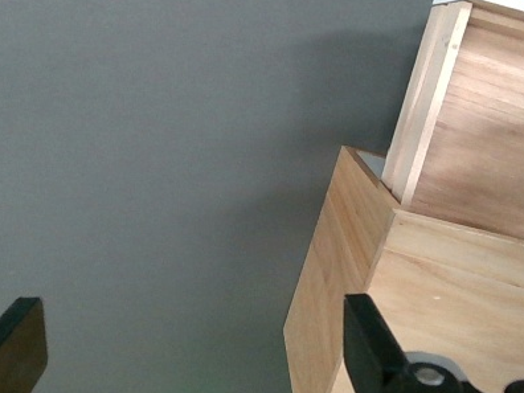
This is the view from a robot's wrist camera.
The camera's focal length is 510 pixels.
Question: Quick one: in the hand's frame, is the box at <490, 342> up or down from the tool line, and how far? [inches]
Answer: 5.2 inches down

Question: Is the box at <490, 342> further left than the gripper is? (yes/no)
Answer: No

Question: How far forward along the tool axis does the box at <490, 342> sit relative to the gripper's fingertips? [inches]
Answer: 9.9 inches

